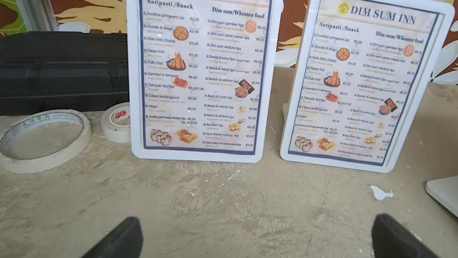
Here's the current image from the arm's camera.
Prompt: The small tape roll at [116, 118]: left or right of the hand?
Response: left

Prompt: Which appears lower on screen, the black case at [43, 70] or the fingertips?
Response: the fingertips

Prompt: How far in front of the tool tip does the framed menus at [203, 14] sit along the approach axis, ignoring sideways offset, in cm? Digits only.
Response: 21.0

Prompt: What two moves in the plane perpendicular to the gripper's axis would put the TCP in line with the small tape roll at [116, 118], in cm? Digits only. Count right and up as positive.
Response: -20.5, -9.4

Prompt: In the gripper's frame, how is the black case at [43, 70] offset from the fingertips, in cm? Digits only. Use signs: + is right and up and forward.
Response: -28.2, -2.4, 22.8

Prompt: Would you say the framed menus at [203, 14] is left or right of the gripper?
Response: left

